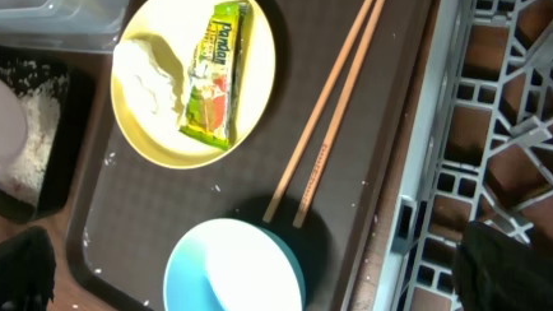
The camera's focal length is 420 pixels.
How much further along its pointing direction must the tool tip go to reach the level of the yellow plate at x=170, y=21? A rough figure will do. 14 in.
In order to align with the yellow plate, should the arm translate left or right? Left.
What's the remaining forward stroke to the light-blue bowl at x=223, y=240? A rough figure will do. 8 in.
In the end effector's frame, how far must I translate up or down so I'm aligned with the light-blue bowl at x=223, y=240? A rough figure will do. Down by 7 in.
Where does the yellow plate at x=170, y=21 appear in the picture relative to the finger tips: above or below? Above.
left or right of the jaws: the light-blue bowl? Left.
